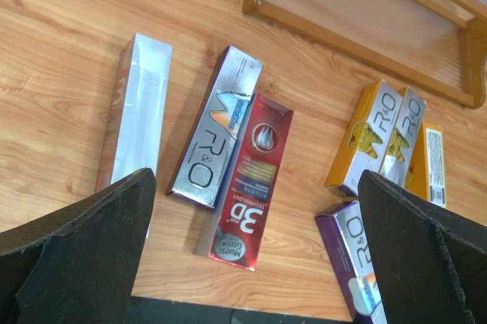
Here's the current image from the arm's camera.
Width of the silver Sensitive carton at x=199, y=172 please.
about 4.7 cm
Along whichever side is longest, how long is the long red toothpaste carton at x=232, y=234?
about 19.1 cm
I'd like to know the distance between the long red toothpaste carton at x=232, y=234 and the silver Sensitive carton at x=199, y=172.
about 7.4 cm
